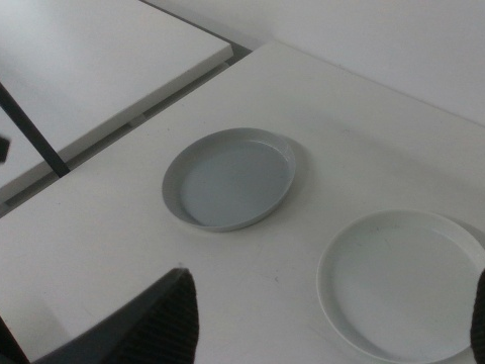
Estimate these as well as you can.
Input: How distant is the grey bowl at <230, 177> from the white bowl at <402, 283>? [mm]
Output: 273 mm
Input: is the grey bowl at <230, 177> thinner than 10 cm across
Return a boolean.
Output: false
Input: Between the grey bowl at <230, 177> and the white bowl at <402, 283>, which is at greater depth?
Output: the grey bowl
